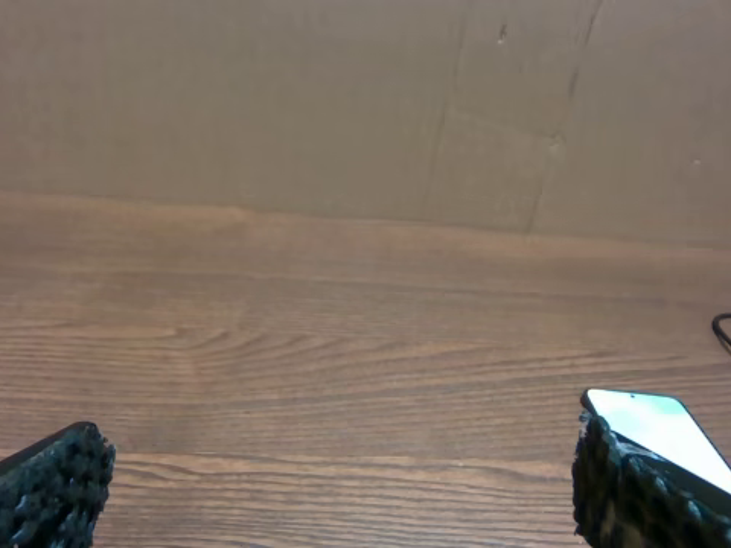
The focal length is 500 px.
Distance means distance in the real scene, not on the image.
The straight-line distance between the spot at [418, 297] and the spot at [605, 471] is 0.39 m.
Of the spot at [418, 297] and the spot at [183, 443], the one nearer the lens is the spot at [183, 443].
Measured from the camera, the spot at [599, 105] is 0.60 m away.
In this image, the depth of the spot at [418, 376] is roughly 0.38 m.
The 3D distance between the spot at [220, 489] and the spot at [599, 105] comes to 0.58 m.
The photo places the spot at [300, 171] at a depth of 0.60 m.
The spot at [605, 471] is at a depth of 0.09 m.
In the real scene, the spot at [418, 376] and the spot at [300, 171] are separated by 0.32 m, point to point.
